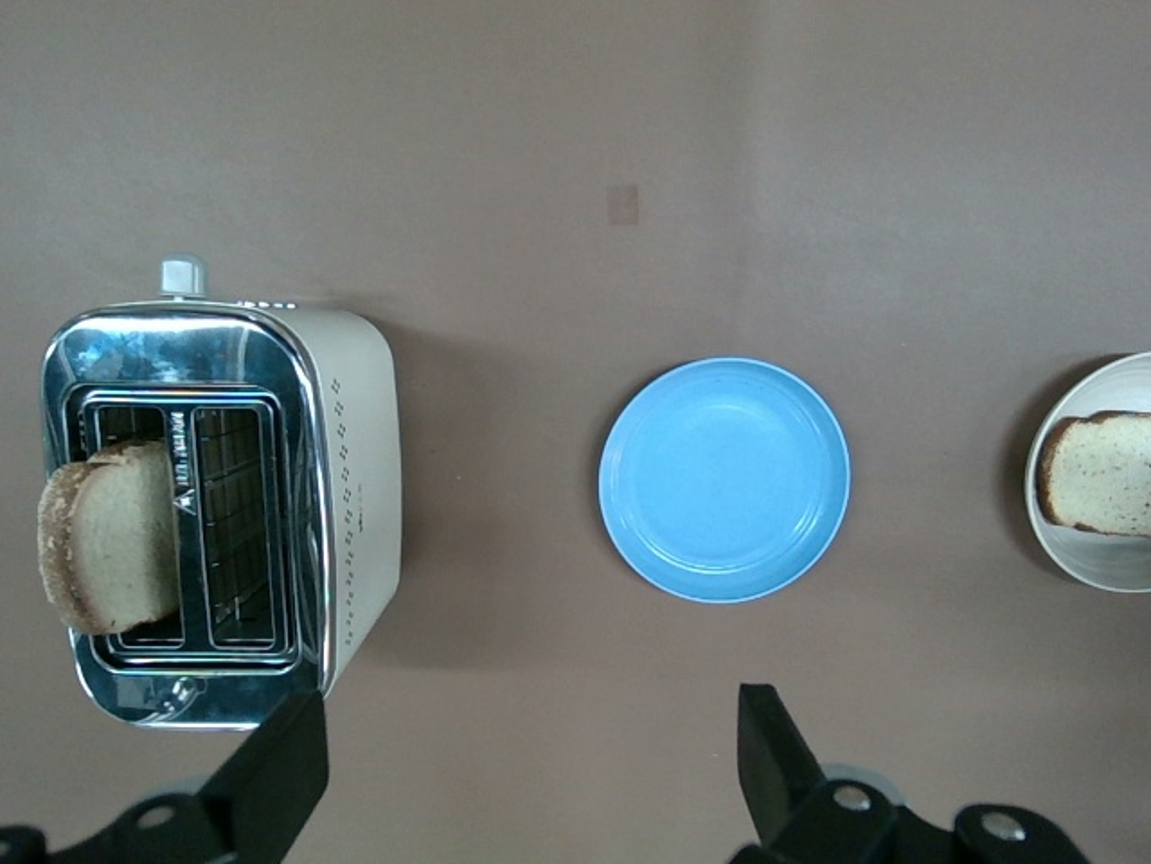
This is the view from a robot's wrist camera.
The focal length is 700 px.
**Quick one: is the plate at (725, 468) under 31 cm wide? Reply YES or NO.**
YES

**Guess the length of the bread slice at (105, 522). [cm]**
9.8 cm.

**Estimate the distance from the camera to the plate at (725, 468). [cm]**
It's roughly 56.1 cm from the lens.

